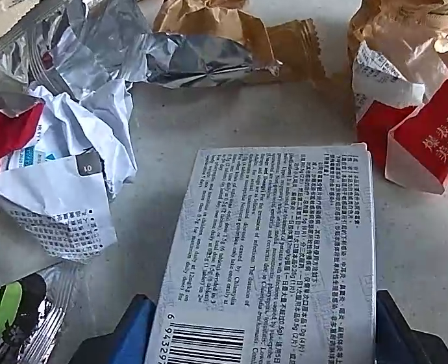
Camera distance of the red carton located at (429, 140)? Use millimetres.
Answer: 150 mm, roughly.
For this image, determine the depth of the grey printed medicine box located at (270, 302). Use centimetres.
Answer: Close to 10.7 cm.
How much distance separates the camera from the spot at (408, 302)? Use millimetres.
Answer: 133 mm from the camera.
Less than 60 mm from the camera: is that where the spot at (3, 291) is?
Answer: no
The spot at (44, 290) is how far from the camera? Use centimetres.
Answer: Estimated at 13.1 cm.
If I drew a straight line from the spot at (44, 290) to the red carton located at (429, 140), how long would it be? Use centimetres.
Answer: approx 16.2 cm
